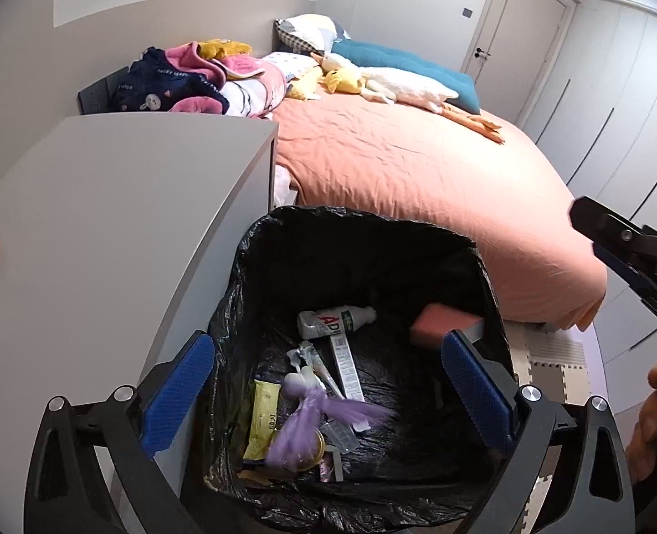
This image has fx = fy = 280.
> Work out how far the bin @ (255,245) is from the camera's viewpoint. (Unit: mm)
Maybe 348 millimeters.
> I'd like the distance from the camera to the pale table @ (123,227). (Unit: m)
Somewhere near 0.201 meters.
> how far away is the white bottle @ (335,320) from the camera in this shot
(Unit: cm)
The depth is 46.7 centimeters.
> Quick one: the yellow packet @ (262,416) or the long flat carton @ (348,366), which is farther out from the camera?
The long flat carton is the more distant one.
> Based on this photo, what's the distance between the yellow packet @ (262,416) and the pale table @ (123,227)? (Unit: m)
It comes to 0.322 meters.
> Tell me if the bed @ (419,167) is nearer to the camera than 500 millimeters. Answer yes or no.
No.
